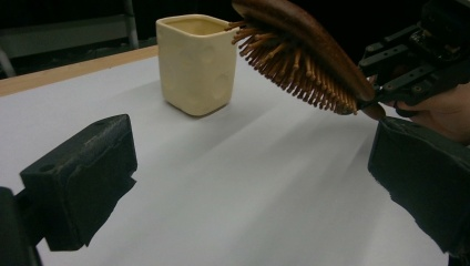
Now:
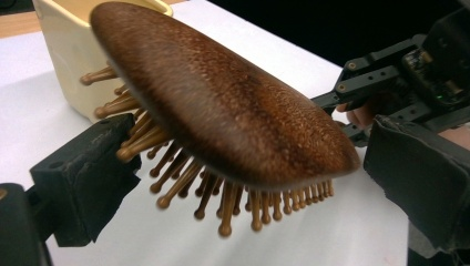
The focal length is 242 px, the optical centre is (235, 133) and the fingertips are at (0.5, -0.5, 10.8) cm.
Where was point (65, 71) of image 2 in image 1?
[170, 72]
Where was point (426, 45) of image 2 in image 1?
[423, 25]
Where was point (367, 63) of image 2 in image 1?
[381, 45]
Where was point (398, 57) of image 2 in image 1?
[406, 37]
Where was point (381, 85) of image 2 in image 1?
[395, 58]
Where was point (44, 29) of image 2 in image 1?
[160, 45]
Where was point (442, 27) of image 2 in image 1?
[430, 10]
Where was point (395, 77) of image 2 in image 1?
[405, 51]
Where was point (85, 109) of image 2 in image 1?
[180, 100]
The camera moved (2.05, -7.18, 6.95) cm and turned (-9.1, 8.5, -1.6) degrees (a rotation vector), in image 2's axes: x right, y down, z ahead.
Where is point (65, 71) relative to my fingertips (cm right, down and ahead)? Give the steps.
In image 1: (170, 72)
Lens distortion: small
With the camera's turn undone = (170, 72) rotated by (9.1, -8.5, 1.6) degrees = (127, 22)
Shift in x = 127 - 65 = 62 px
Pixels from centre = 127 - 235 = -108 px
Depth = (focal length × move right - pixels from centre × move ahead) / shift = (242 × 2.05 - (-108) × 6.95) / 62 = (496.1 - (-750.6)) / 62 = 1246.7 / 62 = 20.1 cm
Right of the camera = (x - centre x) × depth / focal length = (65 - 235) × 20.1 / 242 = -14.1 cm
Down from the camera = (y - centre y) × depth / focal length = (71 - 133) × 20.1 / 242 = -5.1 cm
From the fingertips = (right, down, depth) - fingertips = (-14.1, -5.1, 20.1) - (0.5, -0.5, 10.8) = (-14.6, -4.6, 9.3) cm
Would the fingertips close on that exact spot? no
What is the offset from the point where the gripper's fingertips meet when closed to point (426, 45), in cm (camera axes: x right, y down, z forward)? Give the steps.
In image 1: (423, 25)
Lens distortion: small
With the camera's turn undone = (423, 25) rotated by (9.1, -8.5, 1.6) degrees = (387, -6)
Shift in y = -6 - 45 = -51 px
Pixels from centre = -6 - 133 = -139 px
Depth = (focal length × move down - pixels from centre × move ahead) / shift = (242 × (-7.18) - (-139) × 6.95) / (-51) = (-1737.56 - (-966.05)) / (-51) = -771.51 / (-51) = 15.1 cm
Right of the camera ≈ 12.1 cm
Down from the camera ≈ -5.6 cm
From the fingertips = (right, down, depth) - fingertips = (12.1, -5.6, 15.1) - (0.5, -0.5, 10.8) = (11.6, -5.1, 4.3) cm
Would the fingertips close on that exact spot? no
